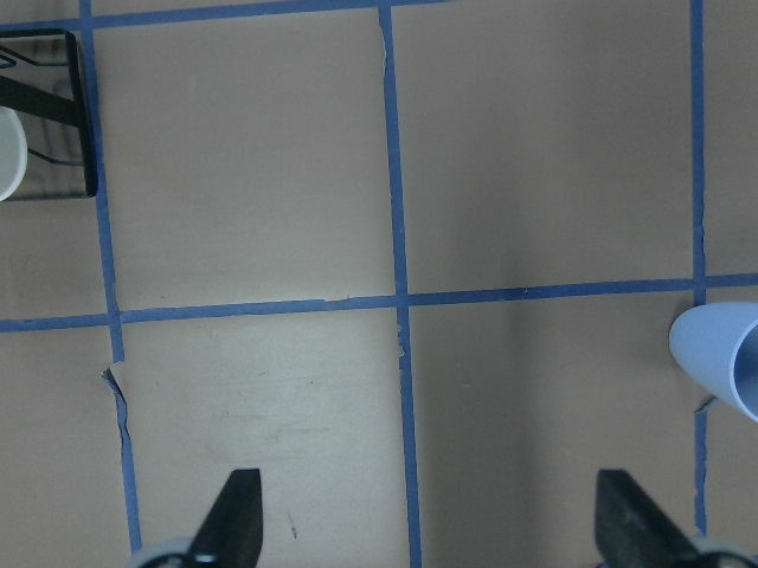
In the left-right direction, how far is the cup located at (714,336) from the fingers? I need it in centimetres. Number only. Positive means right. 21.2
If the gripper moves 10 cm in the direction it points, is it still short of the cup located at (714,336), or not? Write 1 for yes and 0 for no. 1
